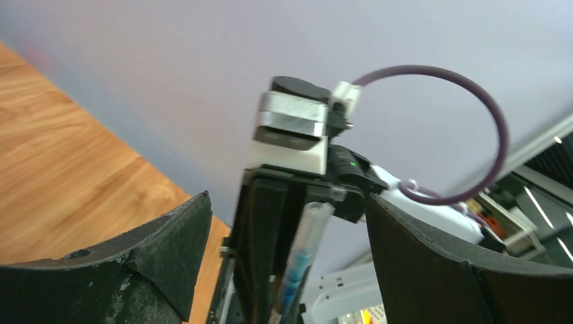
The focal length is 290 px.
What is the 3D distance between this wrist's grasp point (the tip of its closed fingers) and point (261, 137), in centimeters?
6.0

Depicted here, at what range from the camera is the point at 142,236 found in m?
0.088

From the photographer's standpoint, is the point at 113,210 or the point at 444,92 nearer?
the point at 113,210

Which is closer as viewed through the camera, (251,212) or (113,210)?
(251,212)

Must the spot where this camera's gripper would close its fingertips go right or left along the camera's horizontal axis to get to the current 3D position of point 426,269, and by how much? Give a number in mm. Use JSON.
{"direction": "right", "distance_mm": 40}

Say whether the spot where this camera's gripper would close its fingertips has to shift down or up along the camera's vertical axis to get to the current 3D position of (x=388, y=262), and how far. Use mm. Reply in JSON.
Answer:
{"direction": "down", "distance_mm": 21}

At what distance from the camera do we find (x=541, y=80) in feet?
2.048

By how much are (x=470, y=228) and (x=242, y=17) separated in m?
0.539

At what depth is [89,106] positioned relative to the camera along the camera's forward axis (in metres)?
0.628

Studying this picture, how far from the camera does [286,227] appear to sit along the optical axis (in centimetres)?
21.5

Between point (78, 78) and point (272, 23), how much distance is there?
426 millimetres

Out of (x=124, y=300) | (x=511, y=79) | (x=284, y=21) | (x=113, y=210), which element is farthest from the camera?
(x=511, y=79)

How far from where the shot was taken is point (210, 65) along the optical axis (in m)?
0.609

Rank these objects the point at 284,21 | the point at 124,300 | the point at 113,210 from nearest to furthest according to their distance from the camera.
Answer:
the point at 124,300
the point at 113,210
the point at 284,21

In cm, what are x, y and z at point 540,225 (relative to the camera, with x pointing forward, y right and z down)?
(390.1, 335.8, 81.8)

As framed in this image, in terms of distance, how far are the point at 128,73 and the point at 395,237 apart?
2.193 ft

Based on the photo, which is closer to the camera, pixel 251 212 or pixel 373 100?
pixel 251 212

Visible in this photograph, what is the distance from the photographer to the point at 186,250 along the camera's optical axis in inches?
4.35

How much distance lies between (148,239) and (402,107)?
2.111 ft

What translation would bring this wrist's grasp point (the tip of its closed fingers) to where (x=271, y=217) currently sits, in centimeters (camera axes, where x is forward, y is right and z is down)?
(4.9, -1.2, 1.9)

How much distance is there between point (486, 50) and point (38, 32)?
90.8cm

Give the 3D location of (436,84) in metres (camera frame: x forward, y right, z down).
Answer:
(0.623, 0.310, -0.173)

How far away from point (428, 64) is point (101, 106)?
2.326 feet

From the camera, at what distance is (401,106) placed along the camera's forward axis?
64.2cm

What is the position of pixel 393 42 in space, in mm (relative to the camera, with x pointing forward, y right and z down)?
(595, 209, -250)

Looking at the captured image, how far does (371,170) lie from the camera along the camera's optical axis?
12.99 inches

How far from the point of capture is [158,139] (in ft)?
2.174
